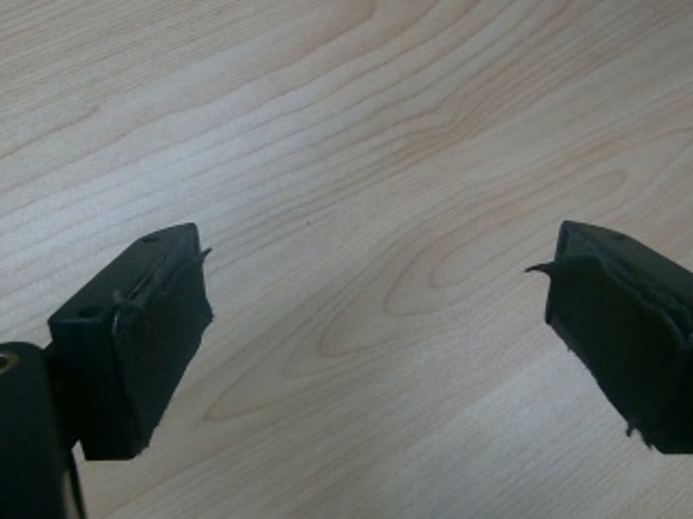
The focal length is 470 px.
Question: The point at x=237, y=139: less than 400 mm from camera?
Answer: Yes.

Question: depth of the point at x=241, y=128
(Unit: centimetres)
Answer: 19.2 cm.

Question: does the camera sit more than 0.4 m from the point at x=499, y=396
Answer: No.

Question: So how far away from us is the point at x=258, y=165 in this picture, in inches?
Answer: 7.4 in.

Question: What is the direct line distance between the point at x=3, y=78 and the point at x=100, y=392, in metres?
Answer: 0.176 m.

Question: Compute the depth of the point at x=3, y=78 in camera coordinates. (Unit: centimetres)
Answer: 18.4 cm.

